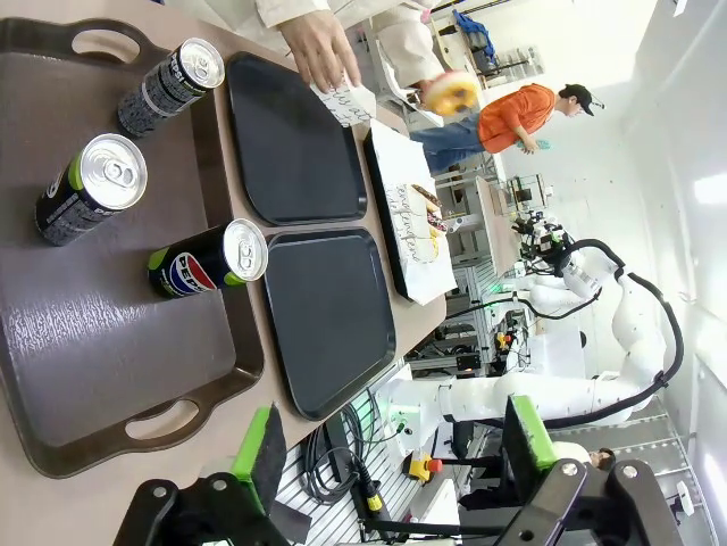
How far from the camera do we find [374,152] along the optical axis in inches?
32.58

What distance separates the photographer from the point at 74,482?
249 millimetres

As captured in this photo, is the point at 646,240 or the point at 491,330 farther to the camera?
the point at 646,240

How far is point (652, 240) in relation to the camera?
3.67 m

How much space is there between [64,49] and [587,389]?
1.16m

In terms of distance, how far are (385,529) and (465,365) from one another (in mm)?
1989

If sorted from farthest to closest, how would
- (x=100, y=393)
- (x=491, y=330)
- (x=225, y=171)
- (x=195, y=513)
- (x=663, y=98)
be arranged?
(x=663, y=98) → (x=491, y=330) → (x=225, y=171) → (x=100, y=393) → (x=195, y=513)

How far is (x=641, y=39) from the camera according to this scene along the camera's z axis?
282.5cm

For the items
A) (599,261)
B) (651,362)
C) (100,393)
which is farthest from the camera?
(599,261)

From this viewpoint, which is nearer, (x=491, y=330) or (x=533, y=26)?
(x=491, y=330)

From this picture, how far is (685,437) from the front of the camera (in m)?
3.30

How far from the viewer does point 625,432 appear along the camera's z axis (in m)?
3.92

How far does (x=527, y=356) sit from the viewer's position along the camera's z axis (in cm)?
269.6

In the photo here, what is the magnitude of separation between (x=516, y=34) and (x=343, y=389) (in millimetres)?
4542

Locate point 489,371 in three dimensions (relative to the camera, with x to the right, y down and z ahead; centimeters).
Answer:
(83.9, 62.1, 261.8)

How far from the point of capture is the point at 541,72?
148.53 inches

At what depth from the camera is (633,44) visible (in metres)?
3.02

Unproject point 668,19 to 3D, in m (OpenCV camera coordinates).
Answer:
(2.554, -2.157, 2.237)

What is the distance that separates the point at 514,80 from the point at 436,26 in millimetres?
1020

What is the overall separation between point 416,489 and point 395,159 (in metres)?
0.96

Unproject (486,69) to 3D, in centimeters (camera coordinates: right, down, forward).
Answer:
(134.2, -225.7, 395.2)

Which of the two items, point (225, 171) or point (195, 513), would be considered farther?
point (225, 171)
